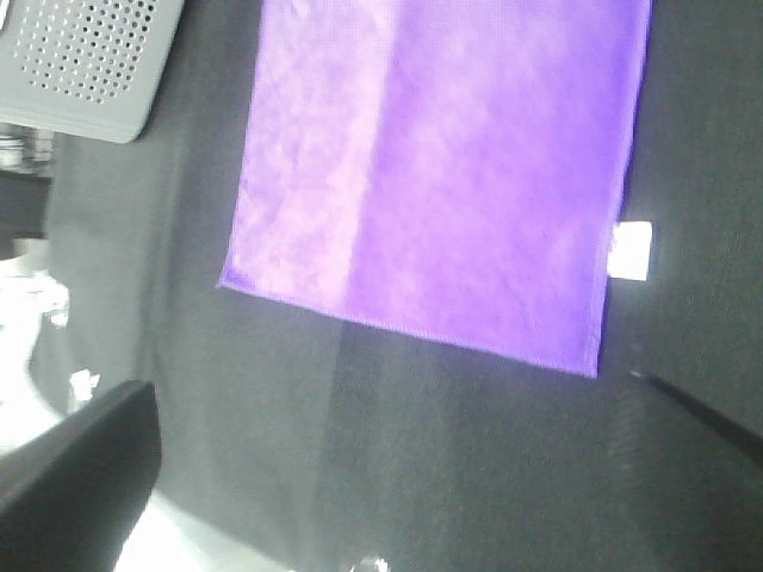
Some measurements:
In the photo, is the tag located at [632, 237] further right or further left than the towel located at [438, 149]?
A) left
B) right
B)
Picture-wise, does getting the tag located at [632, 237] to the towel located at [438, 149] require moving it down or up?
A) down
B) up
B)
